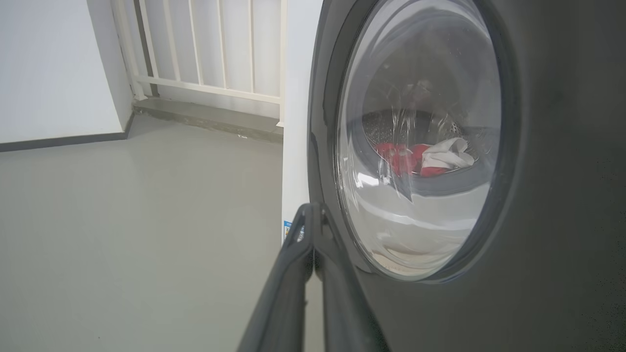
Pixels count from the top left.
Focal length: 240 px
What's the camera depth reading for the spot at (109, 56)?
about 1.28 metres
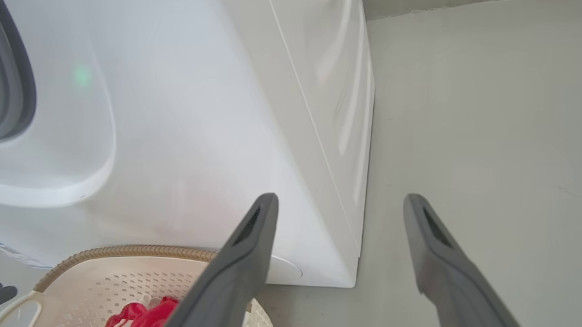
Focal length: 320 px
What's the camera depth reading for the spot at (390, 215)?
about 0.48 metres
